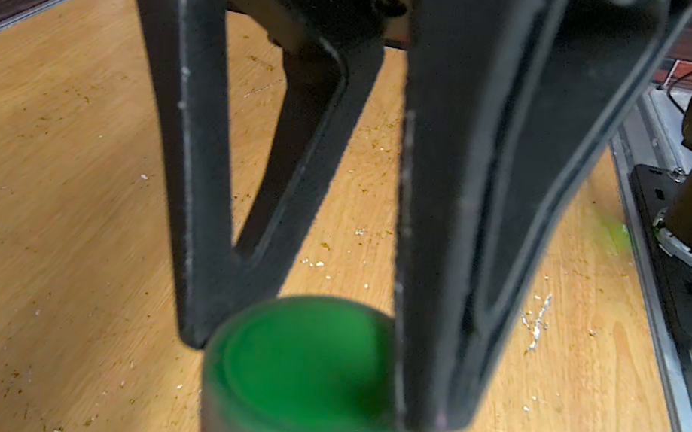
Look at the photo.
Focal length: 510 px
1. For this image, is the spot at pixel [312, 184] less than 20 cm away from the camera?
Yes
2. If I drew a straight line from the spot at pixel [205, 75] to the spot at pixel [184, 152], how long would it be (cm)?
1.2 cm
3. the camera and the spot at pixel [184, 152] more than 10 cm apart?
No
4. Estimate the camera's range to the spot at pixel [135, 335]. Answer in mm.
300 mm
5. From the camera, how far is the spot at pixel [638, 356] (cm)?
35.4 cm
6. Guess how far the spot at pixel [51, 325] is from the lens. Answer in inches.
11.6 in
